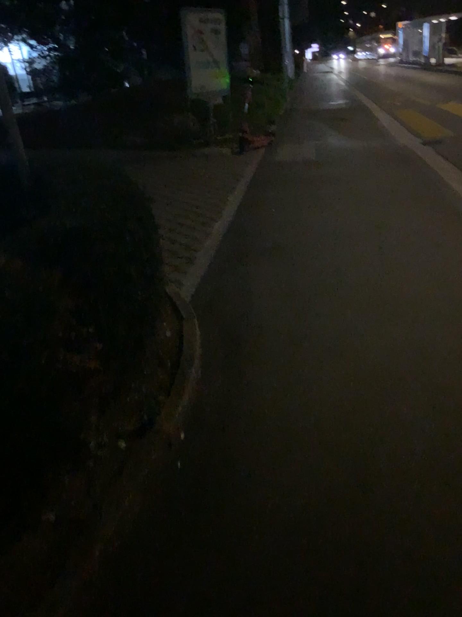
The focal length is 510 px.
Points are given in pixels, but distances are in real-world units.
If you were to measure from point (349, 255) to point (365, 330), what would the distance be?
1246 mm

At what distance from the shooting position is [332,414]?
7.46ft

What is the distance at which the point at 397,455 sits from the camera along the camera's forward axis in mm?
2012

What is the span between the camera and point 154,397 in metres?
2.36

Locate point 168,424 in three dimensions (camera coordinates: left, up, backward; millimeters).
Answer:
(257, -512, -2150)

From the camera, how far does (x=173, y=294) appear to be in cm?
355

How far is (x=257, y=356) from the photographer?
9.07 ft

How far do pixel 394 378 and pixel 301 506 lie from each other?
0.94m

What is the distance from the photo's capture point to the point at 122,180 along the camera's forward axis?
271cm

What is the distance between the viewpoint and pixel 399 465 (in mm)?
1963

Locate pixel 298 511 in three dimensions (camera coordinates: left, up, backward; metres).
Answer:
(-0.24, -0.73, -1.80)

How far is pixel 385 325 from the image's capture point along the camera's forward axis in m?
3.00

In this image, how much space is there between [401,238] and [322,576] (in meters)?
3.32

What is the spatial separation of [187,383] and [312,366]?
2.14ft

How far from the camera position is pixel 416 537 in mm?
1665

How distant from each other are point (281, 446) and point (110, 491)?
2.31 feet

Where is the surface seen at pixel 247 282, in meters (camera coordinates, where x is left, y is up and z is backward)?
(-0.13, 0.14, -3.72)
